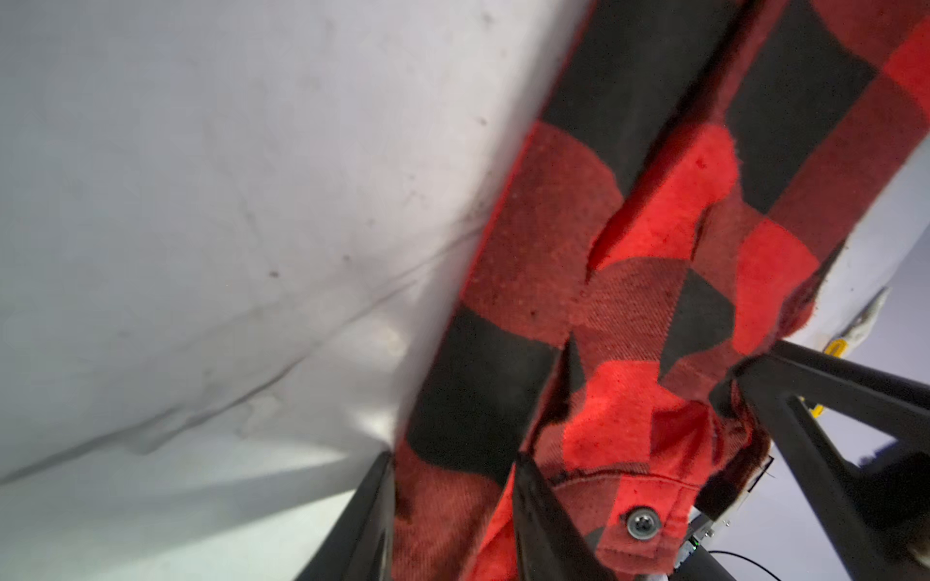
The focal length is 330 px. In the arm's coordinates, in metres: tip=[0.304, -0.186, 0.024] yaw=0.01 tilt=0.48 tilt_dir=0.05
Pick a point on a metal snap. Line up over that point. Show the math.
Metal snap: at (644, 523)
Going straight down, the gripper lands at: (455, 475)
Offset right in the picture: about 0.072 m
Offset up in the picture: about -0.047 m
Picture right, in the arm's axes = (cos(yaw), sin(yaw)) = (cos(0.01), sin(0.01)) = (1.000, 0.010)
Picture up, in the arm's axes = (-sin(yaw), cos(yaw)) = (-0.010, 1.000)
Move = offset right * picture right + offset up * picture up = 0.072 * (1.000, 0.010) + (-0.047) * (-0.010, 1.000) = (0.072, -0.046) m
Goal = tip + move = (0.304, -0.186) + (0.072, -0.046) = (0.376, -0.232) m
Distance to move = sqrt(0.072^2 + (-0.046)^2) = 0.085 m
Lined up before moving (within 0.02 m)? 0.085 >= 0.02, so no
